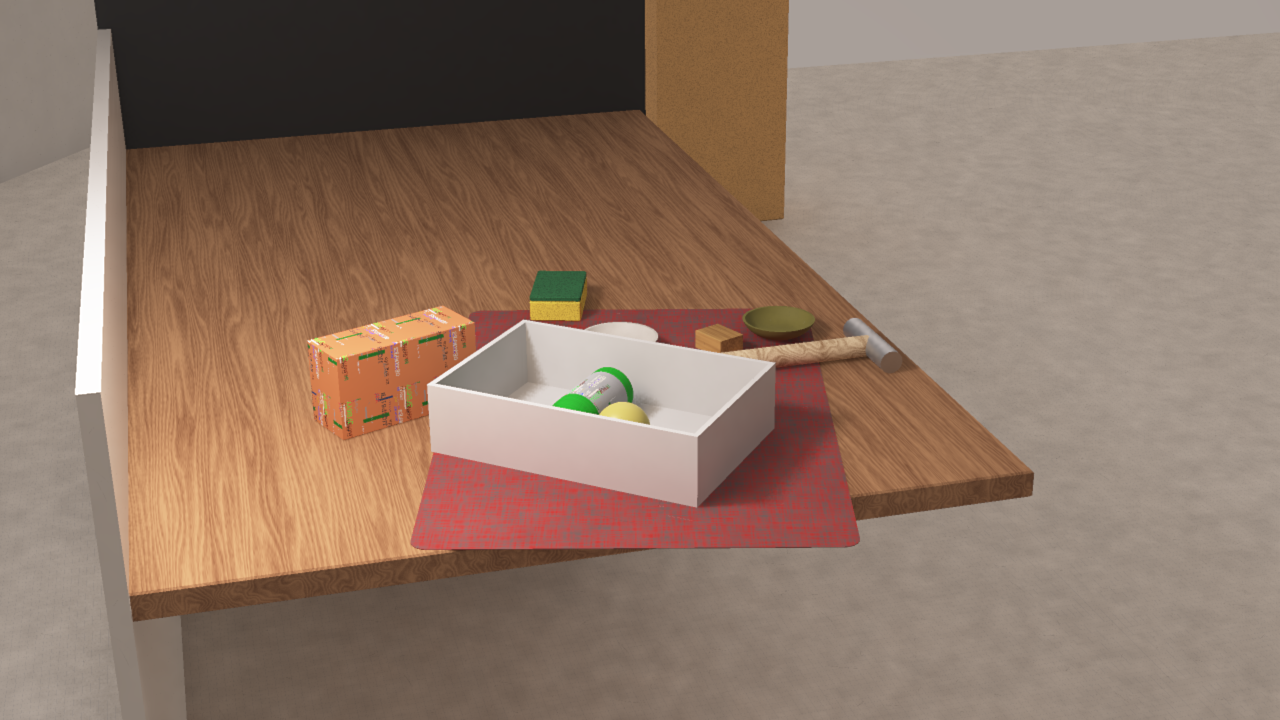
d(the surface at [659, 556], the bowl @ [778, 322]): 1.14 m
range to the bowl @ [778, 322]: 2.13 m
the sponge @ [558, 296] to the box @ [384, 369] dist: 0.35 m
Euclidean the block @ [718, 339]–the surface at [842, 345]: 0.14 m
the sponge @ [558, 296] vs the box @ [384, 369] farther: the sponge
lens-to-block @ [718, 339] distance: 2.04 m
